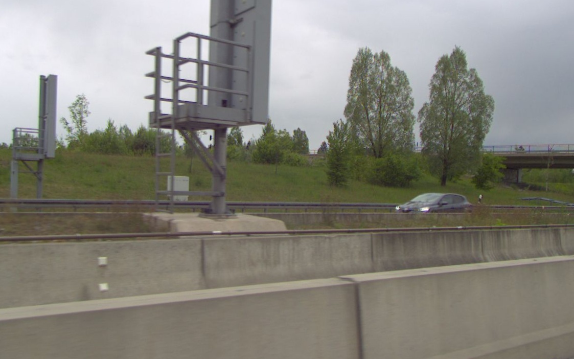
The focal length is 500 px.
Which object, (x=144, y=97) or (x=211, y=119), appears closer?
(x=211, y=119)

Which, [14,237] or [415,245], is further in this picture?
[415,245]

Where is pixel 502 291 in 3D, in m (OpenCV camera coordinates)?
(1.85, 0.93, 4.58)

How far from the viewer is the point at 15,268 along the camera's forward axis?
5391 millimetres

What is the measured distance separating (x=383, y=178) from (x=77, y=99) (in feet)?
98.0

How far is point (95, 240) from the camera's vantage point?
21.1 feet

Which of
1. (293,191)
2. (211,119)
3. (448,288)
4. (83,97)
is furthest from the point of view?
(83,97)

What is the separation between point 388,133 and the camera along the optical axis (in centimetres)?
5358

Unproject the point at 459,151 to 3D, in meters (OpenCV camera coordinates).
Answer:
(17.65, -2.71, 54.83)

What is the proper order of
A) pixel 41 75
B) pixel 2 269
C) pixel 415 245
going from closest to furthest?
pixel 2 269 → pixel 415 245 → pixel 41 75

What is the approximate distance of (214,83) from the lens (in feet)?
28.4

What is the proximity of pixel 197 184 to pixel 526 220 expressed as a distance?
75.1ft

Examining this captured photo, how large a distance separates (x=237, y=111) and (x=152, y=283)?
9.12 feet

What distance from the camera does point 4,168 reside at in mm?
25090

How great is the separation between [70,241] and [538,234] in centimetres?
1123

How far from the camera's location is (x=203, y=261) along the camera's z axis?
701cm

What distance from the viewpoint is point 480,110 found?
56.9 meters

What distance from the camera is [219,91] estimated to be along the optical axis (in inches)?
291

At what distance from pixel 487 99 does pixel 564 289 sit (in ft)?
180

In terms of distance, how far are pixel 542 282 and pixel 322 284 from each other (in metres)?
3.70

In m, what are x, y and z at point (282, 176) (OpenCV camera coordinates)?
(-0.47, -0.21, 42.97)

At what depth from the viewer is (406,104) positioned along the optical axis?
55.2 meters

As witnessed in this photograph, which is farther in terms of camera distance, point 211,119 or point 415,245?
point 415,245
